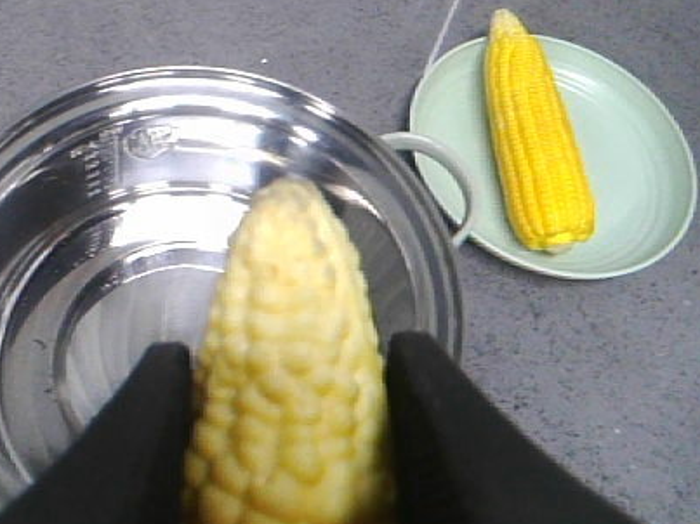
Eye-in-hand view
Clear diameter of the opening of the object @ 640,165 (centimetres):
18.5
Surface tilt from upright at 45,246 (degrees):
17
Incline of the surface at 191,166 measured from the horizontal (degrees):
71
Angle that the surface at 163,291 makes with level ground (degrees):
8
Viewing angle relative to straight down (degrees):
30
